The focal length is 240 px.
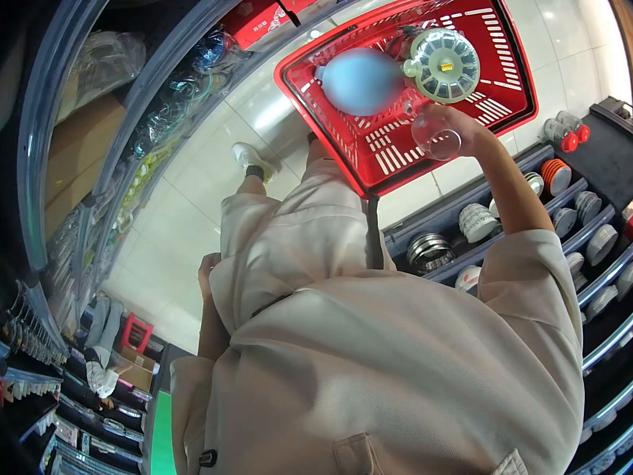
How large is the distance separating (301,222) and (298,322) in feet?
0.665

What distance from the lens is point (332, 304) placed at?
0.804 ft

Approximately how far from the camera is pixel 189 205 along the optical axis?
1.375m

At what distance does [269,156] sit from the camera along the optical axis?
1128 millimetres

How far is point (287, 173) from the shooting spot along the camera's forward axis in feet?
3.847

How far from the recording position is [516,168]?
0.257 meters

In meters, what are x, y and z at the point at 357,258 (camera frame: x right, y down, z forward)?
(0.063, 0.032, 0.367)

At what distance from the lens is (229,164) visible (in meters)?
1.190

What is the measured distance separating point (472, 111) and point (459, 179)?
0.910m

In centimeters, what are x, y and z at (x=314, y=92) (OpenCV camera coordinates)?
(-0.8, -30.9, 45.4)

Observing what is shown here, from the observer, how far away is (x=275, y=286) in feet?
1.100

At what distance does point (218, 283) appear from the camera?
41.9 cm

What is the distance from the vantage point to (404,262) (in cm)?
123.7

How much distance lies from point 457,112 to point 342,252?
0.993ft

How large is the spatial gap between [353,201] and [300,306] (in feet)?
0.852

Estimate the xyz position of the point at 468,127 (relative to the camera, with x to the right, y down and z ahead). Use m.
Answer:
(0.245, -0.181, 0.311)
